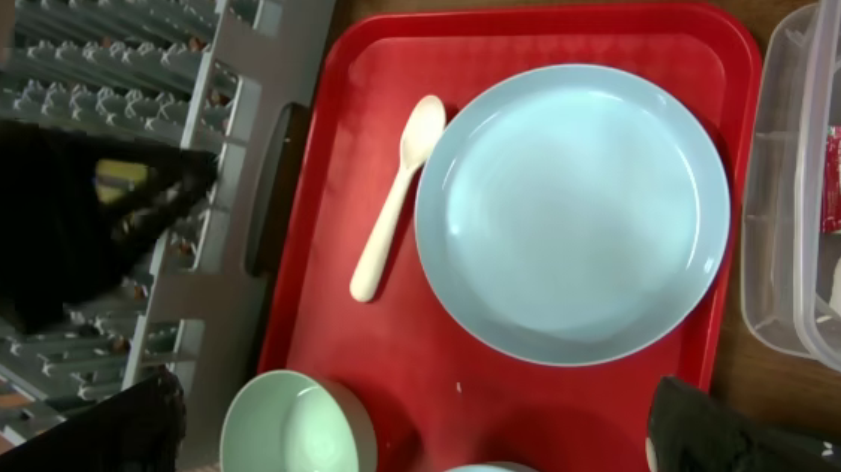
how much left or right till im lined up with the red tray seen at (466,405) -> 0.032 metres to the right, approximately.
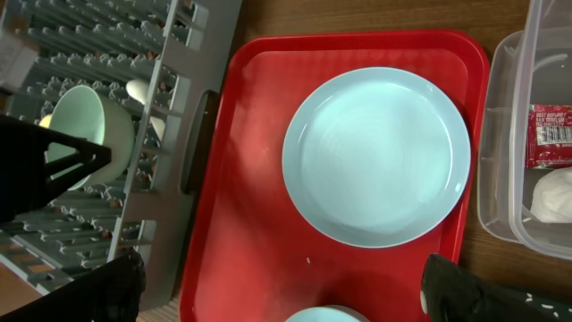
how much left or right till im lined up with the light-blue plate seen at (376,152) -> 0.097 metres to the right, approximately.
